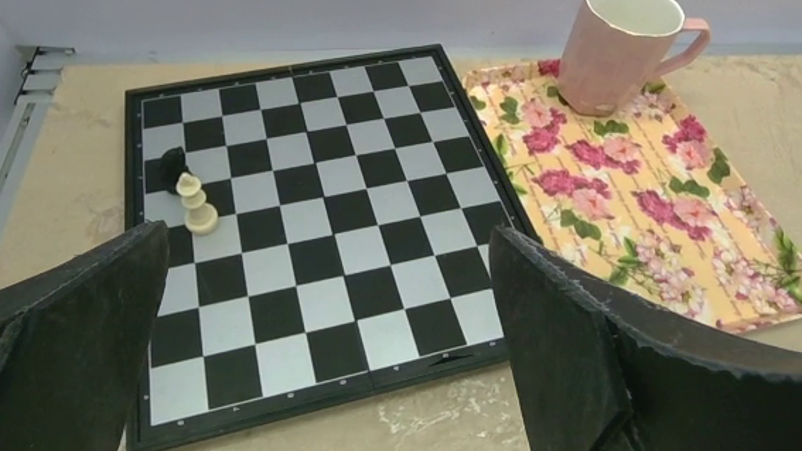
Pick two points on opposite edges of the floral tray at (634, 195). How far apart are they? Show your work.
True size ≈ 29.6 cm
Opposite edges: (530, 62), (734, 329)
Size in pixels = sqrt((734 - 530)^2 + (329 - 62)^2) = 336 px
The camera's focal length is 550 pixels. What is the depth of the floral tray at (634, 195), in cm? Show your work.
Depth = focal length * true size / size in pixels = 550 * 29.6 / 336 = 48.5 cm
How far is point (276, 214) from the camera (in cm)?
44.2
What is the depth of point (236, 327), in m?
0.385
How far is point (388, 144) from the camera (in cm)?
49.0
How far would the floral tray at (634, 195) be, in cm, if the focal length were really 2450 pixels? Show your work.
Depth = focal length * true size / size in pixels = 2450 * 29.6 / 336 = 215.8 cm
